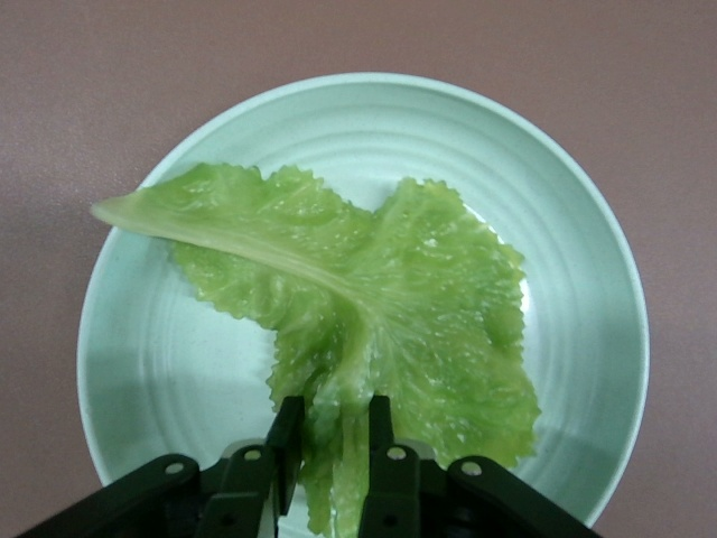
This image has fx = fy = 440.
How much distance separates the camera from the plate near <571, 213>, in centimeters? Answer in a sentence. The range from the camera to the plate near <571, 213> is 16.0 centimetres.
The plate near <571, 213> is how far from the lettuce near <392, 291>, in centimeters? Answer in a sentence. distance from the lettuce near <392, 291> to the plate near <571, 213> is roughly 7.3 centimetres
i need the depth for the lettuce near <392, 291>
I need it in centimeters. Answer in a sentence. Along the camera's viewing axis, the lettuce near <392, 291> is 15.3 centimetres out.
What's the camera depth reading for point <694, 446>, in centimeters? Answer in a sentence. Point <694, 446> appears at a camera distance of 19.0 centimetres.
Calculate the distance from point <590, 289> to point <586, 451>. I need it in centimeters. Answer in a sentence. The distance separating point <590, 289> and point <586, 451> is roughly 6.2 centimetres.
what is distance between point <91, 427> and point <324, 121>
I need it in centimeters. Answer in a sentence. A string stretched from point <91, 427> to point <324, 121> would measure 13.0 centimetres.
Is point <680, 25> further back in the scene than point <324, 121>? yes
